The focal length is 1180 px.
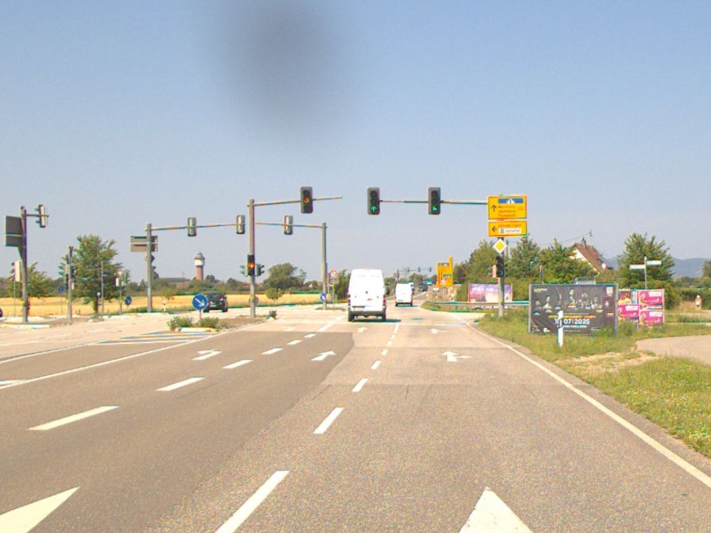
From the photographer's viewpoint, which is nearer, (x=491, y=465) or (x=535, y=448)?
(x=491, y=465)

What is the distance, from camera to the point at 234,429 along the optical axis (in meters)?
13.9

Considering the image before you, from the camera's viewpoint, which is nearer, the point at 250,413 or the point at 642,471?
the point at 642,471

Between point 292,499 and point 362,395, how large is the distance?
31.1ft

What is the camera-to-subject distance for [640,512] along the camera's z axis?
8.21 meters

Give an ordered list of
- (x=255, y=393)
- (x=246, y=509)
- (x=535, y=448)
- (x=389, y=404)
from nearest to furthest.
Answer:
(x=246, y=509), (x=535, y=448), (x=389, y=404), (x=255, y=393)

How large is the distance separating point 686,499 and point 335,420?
6715mm

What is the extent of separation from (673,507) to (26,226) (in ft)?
224

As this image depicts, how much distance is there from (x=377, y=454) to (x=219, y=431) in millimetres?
2638

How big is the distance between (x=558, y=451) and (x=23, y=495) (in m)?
4.98

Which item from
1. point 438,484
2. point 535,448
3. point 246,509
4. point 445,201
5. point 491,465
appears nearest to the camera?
point 246,509

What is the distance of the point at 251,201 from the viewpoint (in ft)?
219

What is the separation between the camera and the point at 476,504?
28.2ft

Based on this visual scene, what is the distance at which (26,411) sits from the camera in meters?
16.2

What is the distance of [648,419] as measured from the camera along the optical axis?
14.5 m

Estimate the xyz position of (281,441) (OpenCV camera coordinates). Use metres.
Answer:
(-0.78, 1.77, 12.69)

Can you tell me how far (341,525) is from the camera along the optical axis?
7.98 m

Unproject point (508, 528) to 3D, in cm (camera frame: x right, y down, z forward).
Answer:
(100, 165, 774)

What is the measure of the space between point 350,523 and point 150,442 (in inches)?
197

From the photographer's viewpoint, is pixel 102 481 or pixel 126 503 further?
pixel 102 481

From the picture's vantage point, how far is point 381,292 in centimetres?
6138

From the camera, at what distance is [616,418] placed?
1461cm

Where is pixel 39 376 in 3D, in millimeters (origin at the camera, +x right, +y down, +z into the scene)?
(-5898, 1984, 23110)
